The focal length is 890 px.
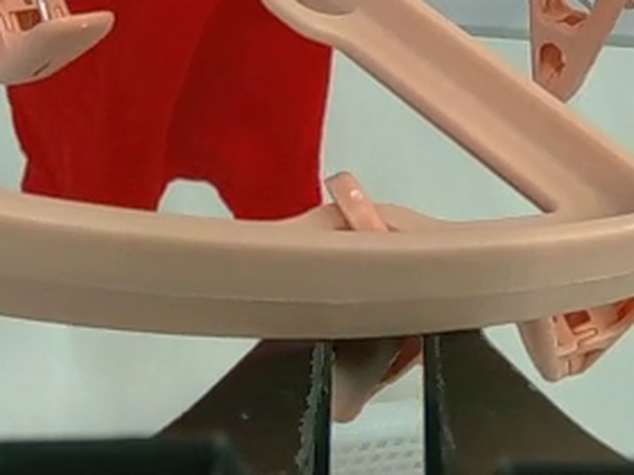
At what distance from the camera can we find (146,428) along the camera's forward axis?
0.568 meters

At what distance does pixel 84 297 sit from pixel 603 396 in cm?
63.8

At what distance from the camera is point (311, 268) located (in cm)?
9.7

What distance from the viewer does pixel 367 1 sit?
0.127 meters

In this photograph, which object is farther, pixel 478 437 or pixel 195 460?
pixel 478 437

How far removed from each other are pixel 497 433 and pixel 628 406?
0.645m

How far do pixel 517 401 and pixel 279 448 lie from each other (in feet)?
0.085

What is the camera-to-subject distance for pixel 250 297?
0.098 meters

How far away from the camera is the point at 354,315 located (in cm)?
10.2

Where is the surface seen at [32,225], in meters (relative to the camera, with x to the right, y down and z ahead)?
(-0.028, -0.001, 0.090)

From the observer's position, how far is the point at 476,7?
86.8cm

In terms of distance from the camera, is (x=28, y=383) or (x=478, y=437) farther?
(x=28, y=383)

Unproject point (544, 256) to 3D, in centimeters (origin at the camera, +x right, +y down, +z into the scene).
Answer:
(2.7, 0.2, 10.5)

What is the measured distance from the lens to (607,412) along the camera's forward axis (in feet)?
2.187

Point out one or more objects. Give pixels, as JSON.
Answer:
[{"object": "small pink clip", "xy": [377, 367]}]

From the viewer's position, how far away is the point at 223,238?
0.094 metres

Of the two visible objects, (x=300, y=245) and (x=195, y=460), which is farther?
(x=300, y=245)
